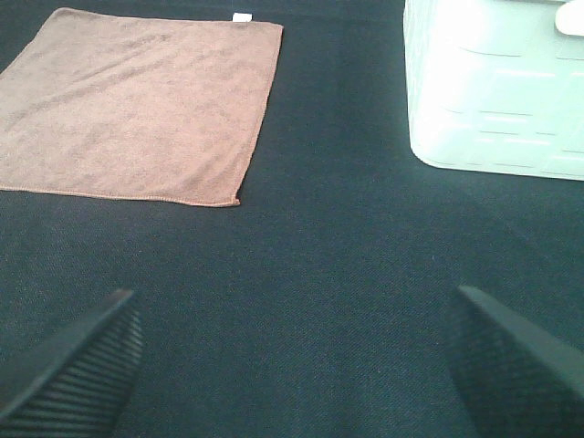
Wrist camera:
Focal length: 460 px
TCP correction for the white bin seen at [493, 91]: 0.17 m right, 0.02 m up
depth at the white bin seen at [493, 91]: 0.38 m
